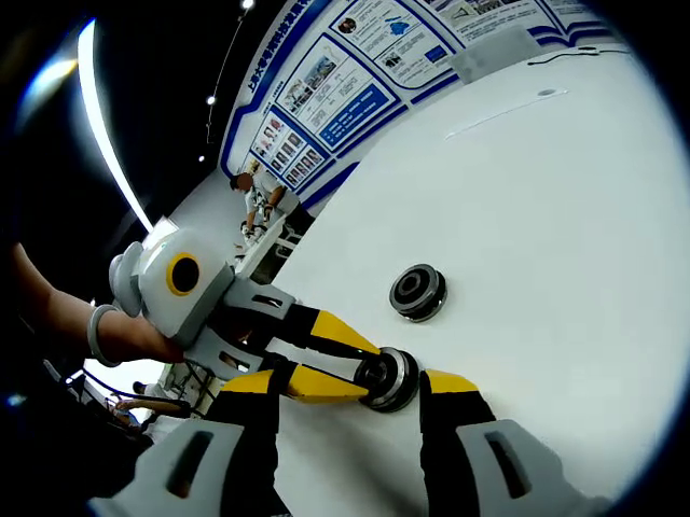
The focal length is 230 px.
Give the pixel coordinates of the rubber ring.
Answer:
(408, 380)

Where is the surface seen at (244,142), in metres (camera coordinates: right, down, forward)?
(-1.680, -1.975, 2.990)

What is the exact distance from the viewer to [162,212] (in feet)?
10.46

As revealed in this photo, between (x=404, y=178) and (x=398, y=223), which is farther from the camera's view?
(x=404, y=178)

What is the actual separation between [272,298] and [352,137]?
262.2 cm

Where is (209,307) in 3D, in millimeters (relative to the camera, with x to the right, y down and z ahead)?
(-104, 31, 146)

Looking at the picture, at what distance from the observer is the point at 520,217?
141 mm

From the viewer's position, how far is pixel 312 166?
2947 millimetres

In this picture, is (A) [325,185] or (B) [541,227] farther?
(A) [325,185]

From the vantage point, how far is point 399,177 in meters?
0.41

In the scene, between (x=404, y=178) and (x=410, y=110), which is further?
(x=410, y=110)

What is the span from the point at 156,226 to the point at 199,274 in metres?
4.71

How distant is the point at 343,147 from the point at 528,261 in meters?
2.77

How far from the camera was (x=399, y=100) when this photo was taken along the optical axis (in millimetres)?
1727

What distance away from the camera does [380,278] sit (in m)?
0.24

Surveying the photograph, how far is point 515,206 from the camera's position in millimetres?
150

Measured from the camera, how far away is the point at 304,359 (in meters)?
0.24

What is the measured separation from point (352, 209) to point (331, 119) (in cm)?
230.5
